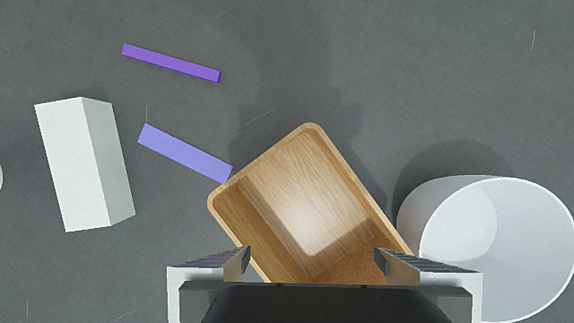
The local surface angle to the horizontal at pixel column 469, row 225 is 0 deg.
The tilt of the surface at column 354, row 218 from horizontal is 0 deg.
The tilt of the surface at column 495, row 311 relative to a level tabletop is 87 deg.
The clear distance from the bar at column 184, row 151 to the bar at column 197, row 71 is 0.076m.
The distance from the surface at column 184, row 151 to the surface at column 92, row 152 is 0.096m.
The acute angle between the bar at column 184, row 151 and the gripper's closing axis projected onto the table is 27 deg.
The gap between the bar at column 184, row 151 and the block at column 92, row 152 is 0.026m.
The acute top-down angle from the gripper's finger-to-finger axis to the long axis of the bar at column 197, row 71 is 17 deg.
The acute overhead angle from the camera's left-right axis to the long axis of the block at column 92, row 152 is 81 deg.
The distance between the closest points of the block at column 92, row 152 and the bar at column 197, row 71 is 0.064m.
